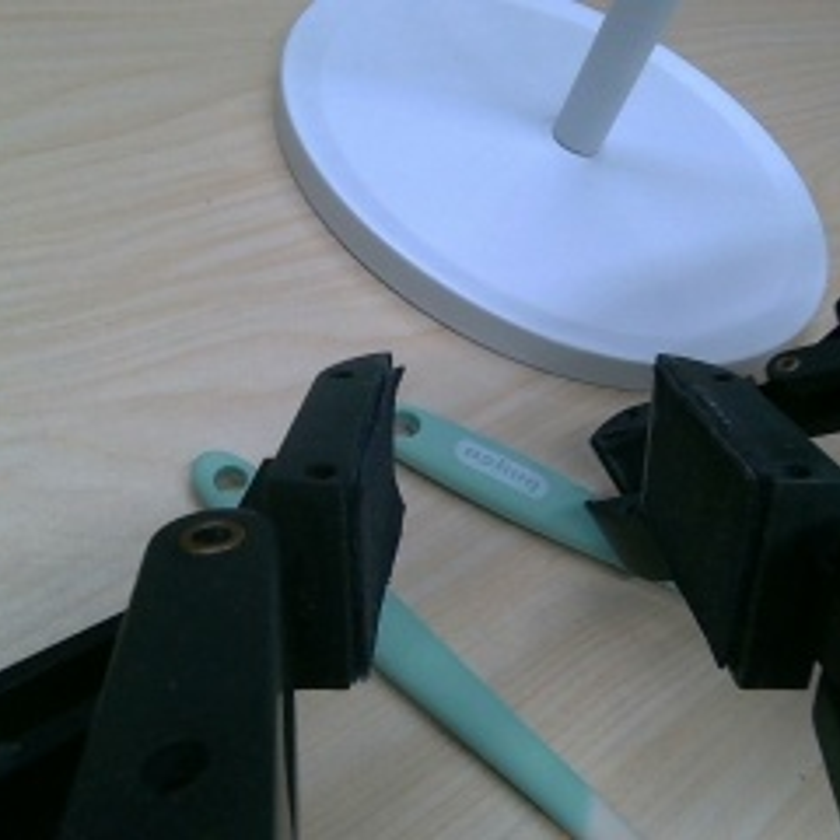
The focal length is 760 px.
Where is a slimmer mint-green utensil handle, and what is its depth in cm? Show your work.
Location: (491, 474)
Opposite edges: (501, 511), (527, 458)
Size in pixels = sqrt((527 - 501)^2 + (511 - 458)^2) = 59 px
Real size ≈ 1.5 cm
Depth = focal length * real size / size in pixels = 760 * 1.5 / 59 = 19.3 cm
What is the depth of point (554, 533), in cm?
18.4
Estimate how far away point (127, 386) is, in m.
0.17
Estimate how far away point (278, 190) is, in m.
0.23
